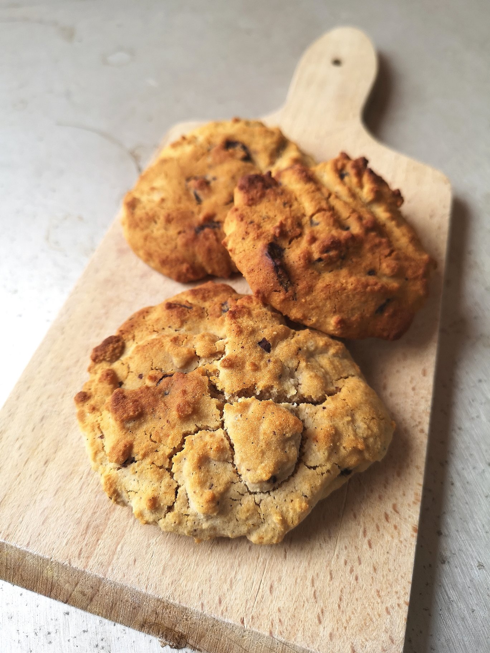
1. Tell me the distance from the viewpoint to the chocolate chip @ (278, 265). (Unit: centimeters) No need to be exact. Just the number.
21
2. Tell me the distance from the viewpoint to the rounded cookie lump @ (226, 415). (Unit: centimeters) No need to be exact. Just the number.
19
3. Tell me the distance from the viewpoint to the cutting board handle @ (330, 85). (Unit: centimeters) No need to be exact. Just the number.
29
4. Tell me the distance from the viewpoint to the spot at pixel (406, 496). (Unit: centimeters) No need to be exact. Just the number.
20
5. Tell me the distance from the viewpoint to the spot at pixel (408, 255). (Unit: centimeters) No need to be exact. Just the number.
22
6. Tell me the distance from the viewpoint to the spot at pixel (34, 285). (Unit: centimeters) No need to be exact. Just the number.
27
